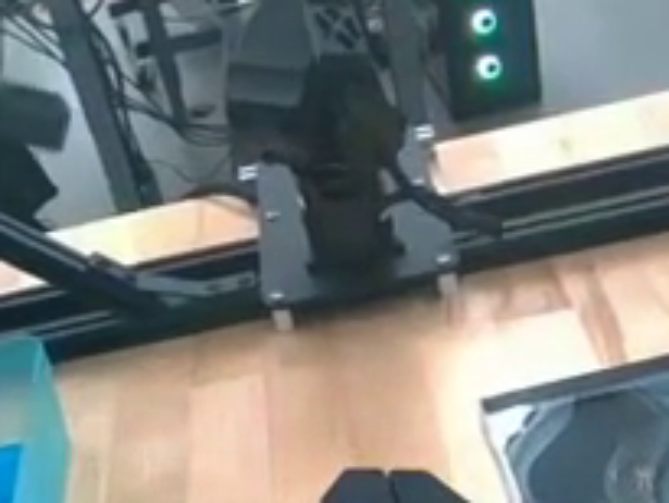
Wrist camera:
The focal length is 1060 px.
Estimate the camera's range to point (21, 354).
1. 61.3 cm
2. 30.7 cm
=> 1
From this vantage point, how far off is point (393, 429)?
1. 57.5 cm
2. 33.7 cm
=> 1
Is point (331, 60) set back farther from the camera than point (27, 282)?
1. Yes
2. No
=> 2
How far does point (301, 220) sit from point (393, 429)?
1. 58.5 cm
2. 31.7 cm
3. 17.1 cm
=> 3
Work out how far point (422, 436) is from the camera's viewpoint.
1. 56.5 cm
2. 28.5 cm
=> 1
